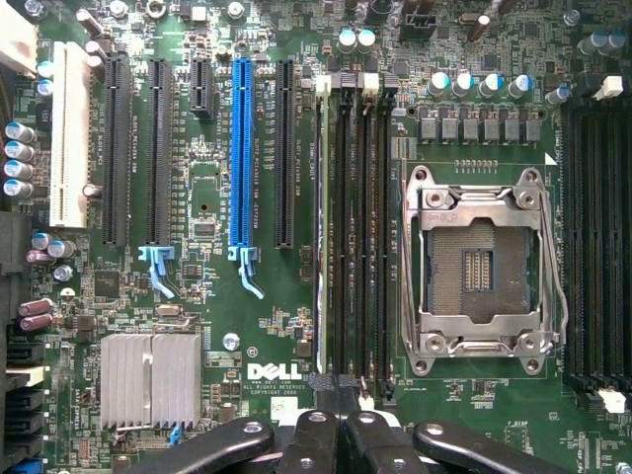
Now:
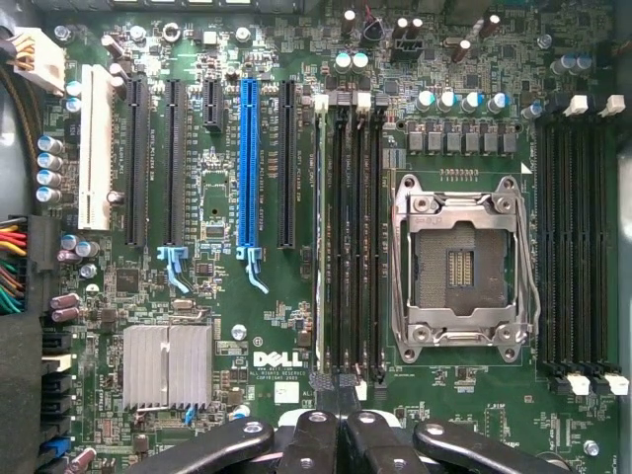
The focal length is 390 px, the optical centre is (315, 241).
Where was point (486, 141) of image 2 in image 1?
[506, 129]
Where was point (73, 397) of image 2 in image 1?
[46, 414]
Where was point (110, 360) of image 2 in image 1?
[87, 373]
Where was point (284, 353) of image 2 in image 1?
[282, 364]
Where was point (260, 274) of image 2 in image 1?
[254, 276]
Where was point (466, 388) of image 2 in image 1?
[484, 404]
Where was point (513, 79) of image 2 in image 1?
[537, 60]
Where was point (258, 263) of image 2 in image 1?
[252, 264]
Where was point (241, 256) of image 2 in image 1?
[233, 256]
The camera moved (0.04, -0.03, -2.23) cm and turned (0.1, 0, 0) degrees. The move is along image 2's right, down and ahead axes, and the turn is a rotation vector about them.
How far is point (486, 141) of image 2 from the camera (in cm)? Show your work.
Match in image 1: (506, 129)
Lens distortion: small
Without the rotation = (506, 129) rotated by (-0.1, 0, 0) degrees = (506, 130)
Shift in x = 506 - 486 = 20 px
Pixels from centre = 506 - 315 = 191 px
Depth = (focal length * move right - pixels from centre * move ahead) / shift = (390 * 0.04 - 191 * (-2.23)) / 20 = (15.6 - (-425.93)) / 20 = 441.53 / 20 = 22.1 cm
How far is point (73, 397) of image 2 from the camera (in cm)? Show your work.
Match in image 1: (46, 414)
Lens distortion: small
Without the rotation = (46, 414) rotated by (-0.1, 0, 0) degrees = (46, 415)
Shift in x = 46 - 73 = -27 px
Pixels from centre = 46 - 315 = -269 px
Depth = (focal length * move right - pixels from centre * move ahead) / shift = (390 * 0.04 - (-269) * (-2.23)) / (-27) = (15.6 - 599.87) / (-27) = -584.27 / (-27) = 21.6 cm
